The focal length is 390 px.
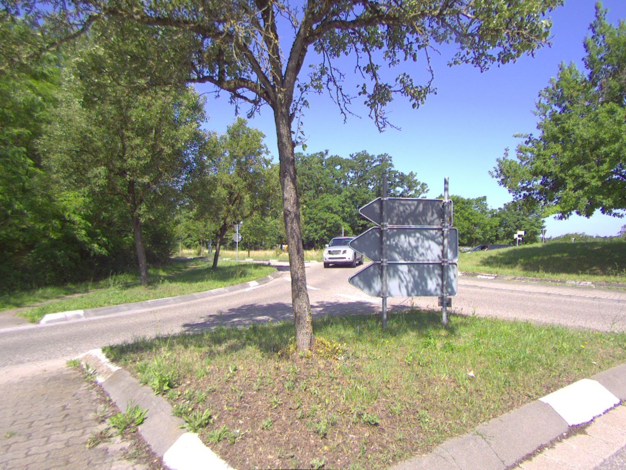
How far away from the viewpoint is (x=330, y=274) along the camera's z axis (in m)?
16.8

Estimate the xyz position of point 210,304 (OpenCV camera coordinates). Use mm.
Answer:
(-2471, 1610, 9154)

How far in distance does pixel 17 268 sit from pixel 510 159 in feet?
61.1

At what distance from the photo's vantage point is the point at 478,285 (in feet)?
41.3

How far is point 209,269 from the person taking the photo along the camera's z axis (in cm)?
1796

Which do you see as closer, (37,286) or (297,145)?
(297,145)

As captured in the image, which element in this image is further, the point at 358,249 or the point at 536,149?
the point at 536,149

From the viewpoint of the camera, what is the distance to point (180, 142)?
10.7 m

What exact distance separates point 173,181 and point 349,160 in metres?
67.9

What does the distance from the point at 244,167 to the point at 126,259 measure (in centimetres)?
827

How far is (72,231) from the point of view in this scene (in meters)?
14.8

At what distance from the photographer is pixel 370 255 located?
18.9 feet

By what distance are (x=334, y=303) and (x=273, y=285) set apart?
3.99m

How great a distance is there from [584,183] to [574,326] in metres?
8.35

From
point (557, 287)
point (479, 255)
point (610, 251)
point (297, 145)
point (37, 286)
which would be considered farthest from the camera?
point (479, 255)

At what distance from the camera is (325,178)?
68.4 m

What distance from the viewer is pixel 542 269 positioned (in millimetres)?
15169

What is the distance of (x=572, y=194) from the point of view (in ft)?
42.3

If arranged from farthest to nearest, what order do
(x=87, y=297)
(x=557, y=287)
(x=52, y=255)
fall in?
(x=52, y=255) → (x=557, y=287) → (x=87, y=297)

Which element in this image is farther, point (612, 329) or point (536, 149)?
point (536, 149)

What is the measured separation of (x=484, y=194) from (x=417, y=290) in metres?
54.5

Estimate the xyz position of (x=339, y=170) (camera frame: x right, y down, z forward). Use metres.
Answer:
(5.31, -12.57, 78.02)

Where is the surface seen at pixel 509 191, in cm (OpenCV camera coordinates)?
(820, -175, 1648)
